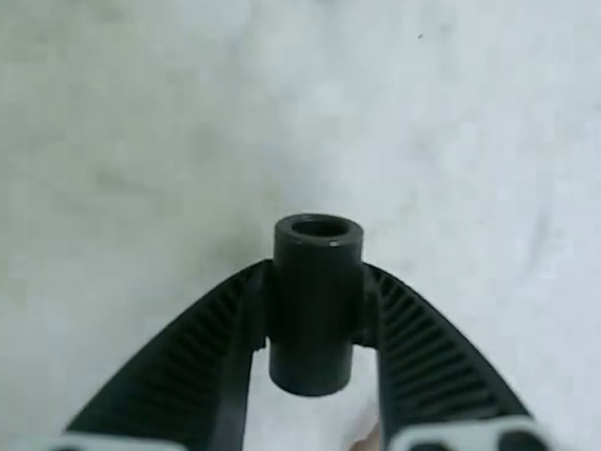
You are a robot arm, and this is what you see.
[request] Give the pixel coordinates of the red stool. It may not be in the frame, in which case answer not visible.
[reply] not visible
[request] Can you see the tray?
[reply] No.
